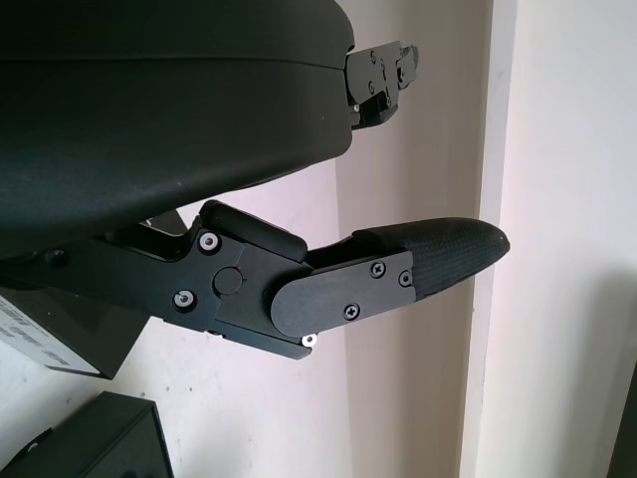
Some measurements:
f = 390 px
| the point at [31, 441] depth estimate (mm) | 177 |
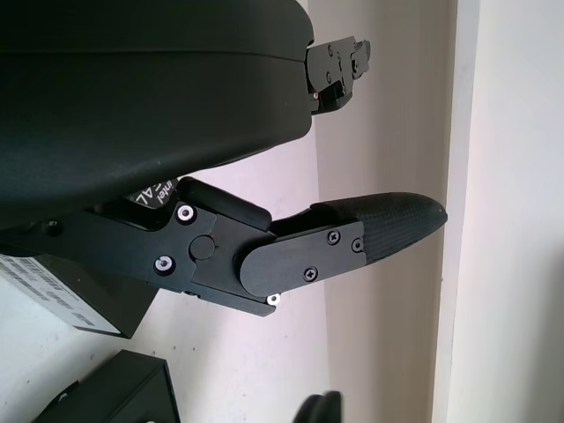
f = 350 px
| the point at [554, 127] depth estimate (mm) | 463 |
